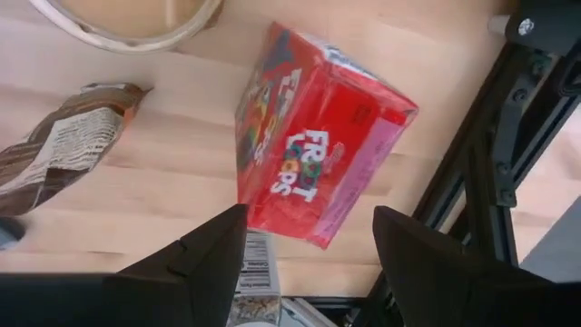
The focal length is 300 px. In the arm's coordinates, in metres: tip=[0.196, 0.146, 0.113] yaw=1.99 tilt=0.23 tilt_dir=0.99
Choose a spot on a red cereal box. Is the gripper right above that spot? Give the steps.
Red cereal box: pixel (312, 149)
Going straight down, the gripper lands at: (314, 206)
Offset right in the image ≈ -0.001 m
Offset up in the image ≈ 0.024 m
Image right, in the arm's axes = (cos(yaw), sin(yaw)) = (cos(1.99), sin(1.99)) = (-0.407, 0.913)
Image up, in the arm's axes = (-sin(yaw), cos(yaw)) = (-0.913, -0.407)
Move = offset right × image right + offset up × image up = -0.001 × (-0.407, 0.913) + 0.024 × (-0.913, -0.407) = (-0.022, -0.011) m
New position = tip + move = (0.196, 0.146) + (-0.022, -0.011) = (0.174, 0.135) m
Distance to move = √((-0.022)² + (-0.011)²) = 0.025 m
Lined up (within 0.02 m)? 0.025 ≥ 0.02, so no
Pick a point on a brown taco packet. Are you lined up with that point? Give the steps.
Brown taco packet: pixel (63, 149)
Going straight down, the gripper lands at: (314, 206)
Offset right in the image ≈ -0.110 m
Offset up in the image ≈ 0.009 m
Image right, in the arm's axes = (cos(yaw), sin(yaw)) = (cos(1.99), sin(1.99)) = (-0.407, 0.913)
Image up, in the arm's axes = (-sin(yaw), cos(yaw)) = (-0.913, -0.407)
Move = offset right × image right + offset up × image up = -0.110 × (-0.407, 0.913) + 0.009 × (-0.913, -0.407) = (0.037, -0.104) m
New position = tip + move = (0.196, 0.146) + (0.037, -0.104) = (0.233, 0.042) m
Distance to move = √(0.037² + (-0.104)²) = 0.110 m
Lined up (within 0.02 m)? 0.110 ≥ 0.02, so no
